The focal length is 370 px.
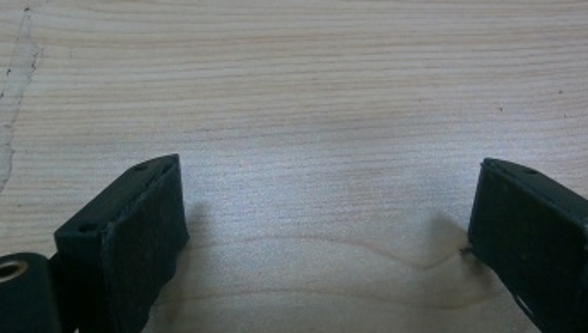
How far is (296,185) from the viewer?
0.409 feet

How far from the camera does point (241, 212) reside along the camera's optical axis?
12.1 cm

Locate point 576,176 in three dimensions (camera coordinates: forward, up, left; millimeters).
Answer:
(124, -3, -96)

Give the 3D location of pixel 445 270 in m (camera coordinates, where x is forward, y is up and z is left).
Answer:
(0.113, -0.032, -0.046)

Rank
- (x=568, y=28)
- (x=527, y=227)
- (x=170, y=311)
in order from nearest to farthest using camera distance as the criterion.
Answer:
1. (x=527, y=227)
2. (x=170, y=311)
3. (x=568, y=28)

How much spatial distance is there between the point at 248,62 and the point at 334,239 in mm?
77

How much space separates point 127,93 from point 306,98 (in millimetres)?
68

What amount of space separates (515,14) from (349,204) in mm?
114

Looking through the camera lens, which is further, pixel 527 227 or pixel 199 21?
pixel 199 21

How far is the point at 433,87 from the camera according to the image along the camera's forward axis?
14.1 centimetres

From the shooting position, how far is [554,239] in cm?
7.2

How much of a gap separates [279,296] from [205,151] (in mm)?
55

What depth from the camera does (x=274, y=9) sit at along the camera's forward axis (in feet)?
0.522

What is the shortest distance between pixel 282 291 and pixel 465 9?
0.138 metres

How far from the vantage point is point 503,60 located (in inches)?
5.76

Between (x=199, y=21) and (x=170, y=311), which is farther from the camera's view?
(x=199, y=21)

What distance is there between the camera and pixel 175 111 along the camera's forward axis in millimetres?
137

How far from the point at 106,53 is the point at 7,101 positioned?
0.040 metres

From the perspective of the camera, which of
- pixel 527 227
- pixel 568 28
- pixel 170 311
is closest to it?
pixel 527 227

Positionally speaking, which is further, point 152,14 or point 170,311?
point 152,14

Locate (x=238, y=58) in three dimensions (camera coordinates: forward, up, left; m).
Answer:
(0.147, 0.043, 0.022)

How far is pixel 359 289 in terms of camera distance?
111mm

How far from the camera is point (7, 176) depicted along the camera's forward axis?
4.95 inches
